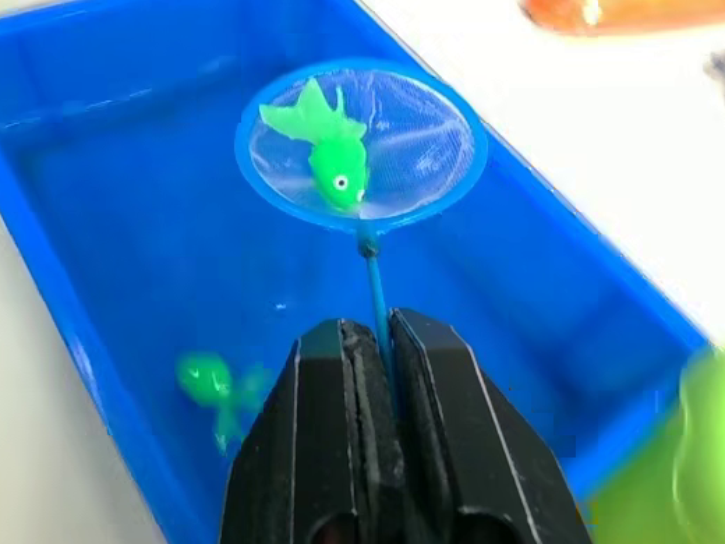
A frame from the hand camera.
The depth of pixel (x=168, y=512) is 13 cm.
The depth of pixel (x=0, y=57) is 23 cm.
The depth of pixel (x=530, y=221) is 21 cm.
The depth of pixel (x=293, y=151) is 17 cm.
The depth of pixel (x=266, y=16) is 29 cm.
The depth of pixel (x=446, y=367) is 7 cm.
